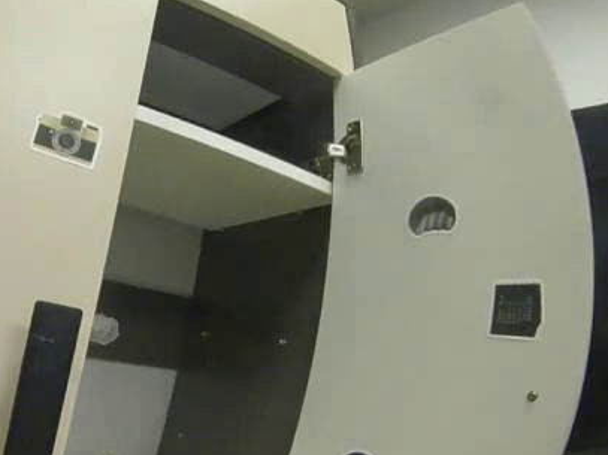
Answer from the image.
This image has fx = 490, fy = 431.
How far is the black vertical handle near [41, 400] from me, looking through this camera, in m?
Roughly 0.22 m.
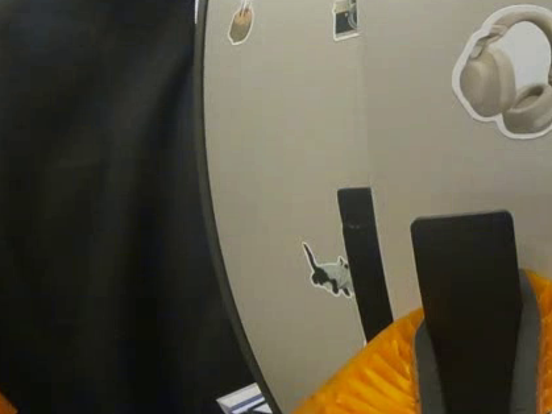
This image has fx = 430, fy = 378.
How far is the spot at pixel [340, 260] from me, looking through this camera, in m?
Roughly 0.30 m.
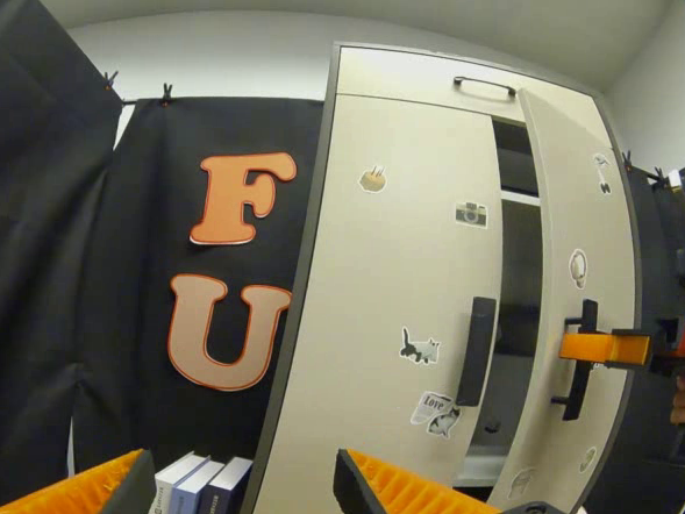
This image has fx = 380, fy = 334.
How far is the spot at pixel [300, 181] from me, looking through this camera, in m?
Roughly 0.99 m.
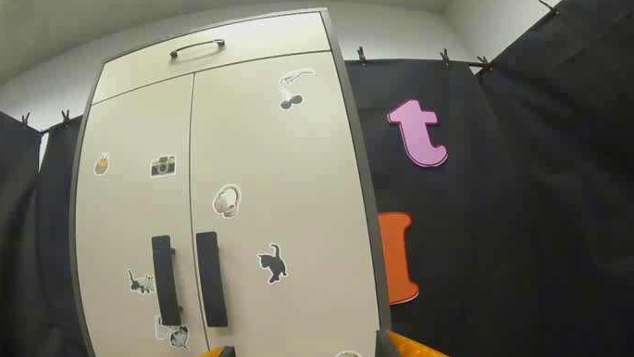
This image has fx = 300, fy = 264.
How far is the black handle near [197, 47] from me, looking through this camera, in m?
Roughly 0.52 m.
